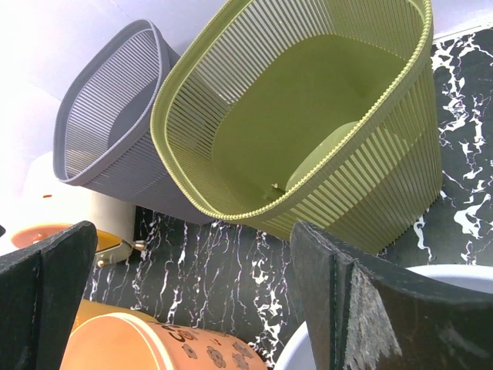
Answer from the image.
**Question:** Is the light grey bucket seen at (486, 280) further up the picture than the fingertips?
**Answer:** no

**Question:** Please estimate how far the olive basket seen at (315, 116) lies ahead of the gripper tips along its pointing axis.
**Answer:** 322mm

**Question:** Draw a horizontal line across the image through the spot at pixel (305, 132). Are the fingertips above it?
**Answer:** no

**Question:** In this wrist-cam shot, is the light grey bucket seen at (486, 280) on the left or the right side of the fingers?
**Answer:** right

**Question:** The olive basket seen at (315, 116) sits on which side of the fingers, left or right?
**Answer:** right

